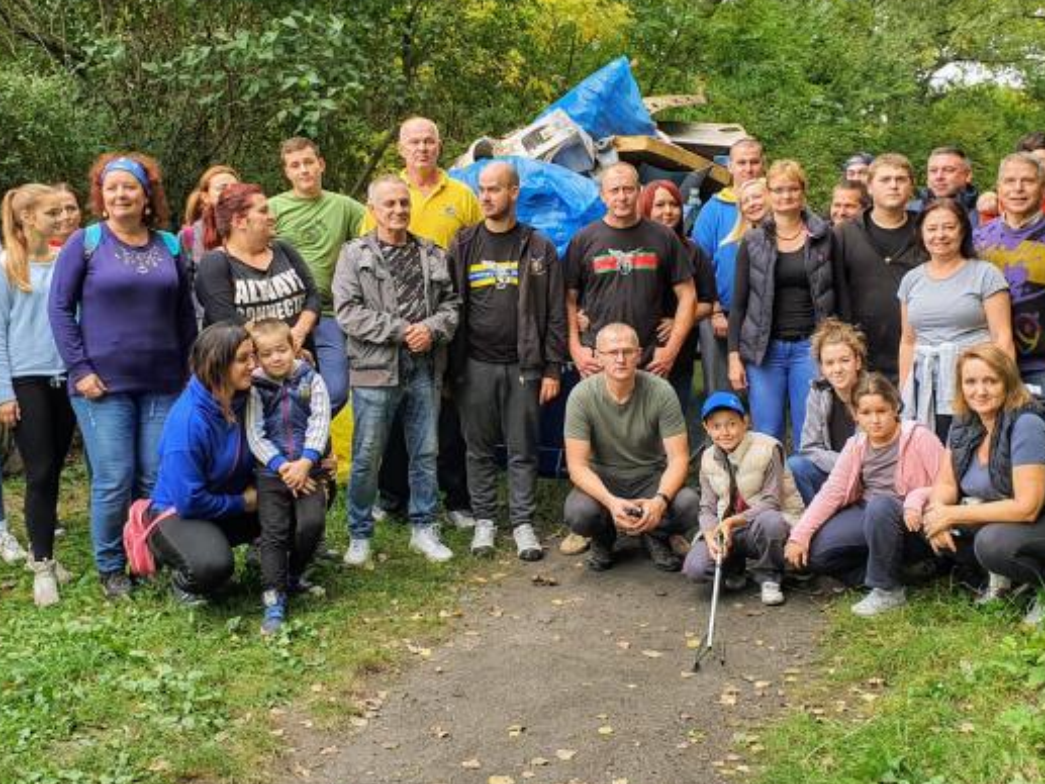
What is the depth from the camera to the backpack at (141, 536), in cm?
541.8
